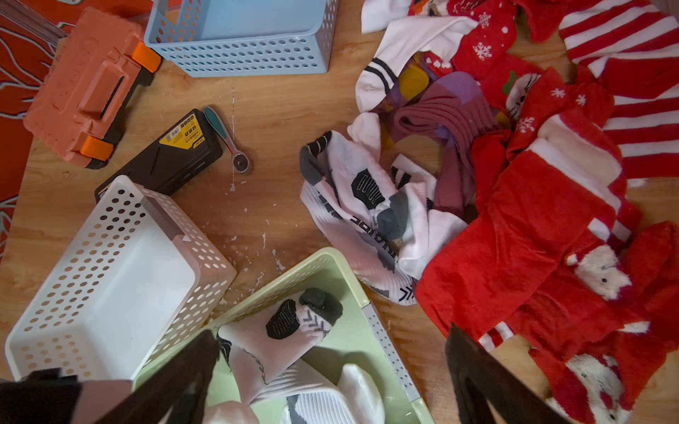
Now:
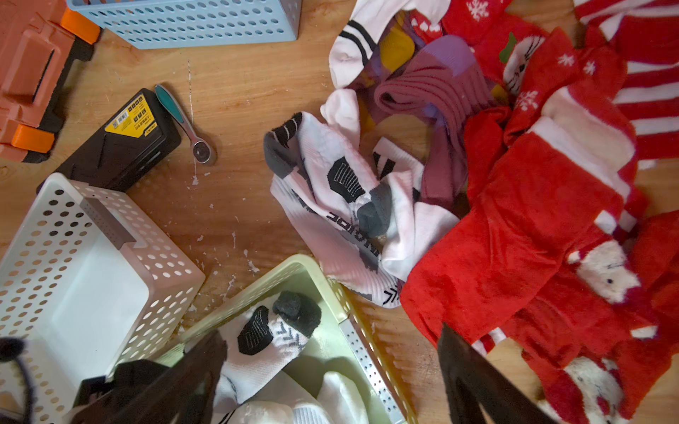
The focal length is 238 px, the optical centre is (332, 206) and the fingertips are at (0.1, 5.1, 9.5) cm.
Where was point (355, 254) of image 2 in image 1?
[374, 255]
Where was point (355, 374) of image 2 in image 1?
[371, 367]
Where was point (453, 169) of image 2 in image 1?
[463, 182]
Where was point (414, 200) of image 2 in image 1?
[428, 208]
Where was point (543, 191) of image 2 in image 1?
[541, 200]
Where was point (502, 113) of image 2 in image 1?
[504, 135]
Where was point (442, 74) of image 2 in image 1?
[452, 102]
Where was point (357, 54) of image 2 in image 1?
[380, 84]
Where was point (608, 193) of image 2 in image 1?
[599, 203]
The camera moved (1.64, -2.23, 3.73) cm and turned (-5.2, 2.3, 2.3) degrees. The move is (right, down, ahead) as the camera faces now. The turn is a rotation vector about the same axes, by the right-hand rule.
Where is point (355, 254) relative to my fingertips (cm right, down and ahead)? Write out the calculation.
In image 1: (374, 255)
Lens distortion: small
Corrected for the turn = (374, 255) rotated by (5.2, -2.3, -2.3) degrees = (365, 231)
Disparity in y = 231 − 254 = -23 px
Pixels from centre = 231 − 206 = 25 px
Depth = (focal length × move down − pixels from centre × move ahead) ÷ disparity = (238 × (-2.23) − 25 × 3.73) ÷ (-23) = (-530.74 − 93.25) ÷ (-23) = -623.99 ÷ (-23) = 27.1 cm
Right of the camera ≈ 2.6 cm
Down from the camera ≈ 5.0 cm
From the fingertips = (right, down, depth) − fingertips = (2.6, 5.0, 27.1) − (0.1, 5.1, 9.5) = (2.5, -0.1, 17.6) cm
Between the fingers? no
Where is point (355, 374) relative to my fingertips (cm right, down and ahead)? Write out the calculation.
In image 1: (371, 367)
Lens distortion: small
Corrected for the turn = (371, 367) rotated by (5.2, -2.3, -2.3) degrees = (365, 335)
Disparity in y = 335 − 374 = -39 px
Pixels from centre = 335 − 206 = 129 px
Depth = (focal length × move down − pixels from centre × move ahead) ÷ disparity = (238 × (-2.23) − 129 × 3.73) ÷ (-39) = (-530.74 − 481.17) ÷ (-39) = -1011.91 ÷ (-39) = 25.9 cm
Right of the camera ≈ 2.5 cm
Down from the camera ≈ 17.0 cm
From the fingertips = (right, down, depth) − fingertips = (2.5, 17.0, 25.9) − (0.1, 5.1, 9.5) = (2.4, 11.9, 16.4) cm
Between the fingers? no
